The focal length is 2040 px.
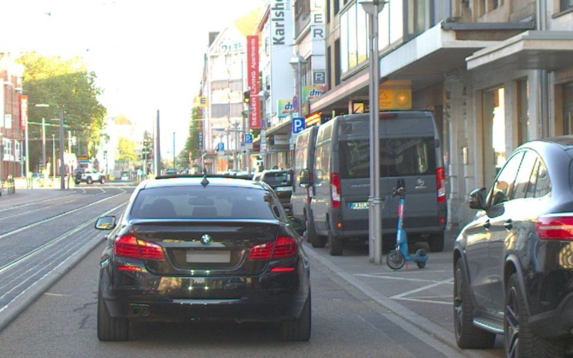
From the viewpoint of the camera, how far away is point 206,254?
54.7ft

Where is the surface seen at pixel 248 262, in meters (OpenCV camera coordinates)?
(-0.32, 0.68, 16.81)

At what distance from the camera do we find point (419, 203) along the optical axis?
30557 millimetres

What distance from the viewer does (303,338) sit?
1751 centimetres

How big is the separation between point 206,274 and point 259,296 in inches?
19.3

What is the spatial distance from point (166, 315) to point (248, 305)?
68cm

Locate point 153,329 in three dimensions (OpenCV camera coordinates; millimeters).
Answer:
(-1141, 1285, 17480)

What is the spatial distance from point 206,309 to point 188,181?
83.4 inches

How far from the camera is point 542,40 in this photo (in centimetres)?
3701

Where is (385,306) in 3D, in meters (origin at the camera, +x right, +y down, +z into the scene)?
(1.18, 1.52, 24.49)

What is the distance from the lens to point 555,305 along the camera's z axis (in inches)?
525

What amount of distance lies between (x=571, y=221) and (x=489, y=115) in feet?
104

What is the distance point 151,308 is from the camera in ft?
55.0

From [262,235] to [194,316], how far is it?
0.87m

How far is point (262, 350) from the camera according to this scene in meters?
17.8

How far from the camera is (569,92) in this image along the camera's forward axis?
118 ft

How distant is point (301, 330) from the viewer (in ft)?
55.8
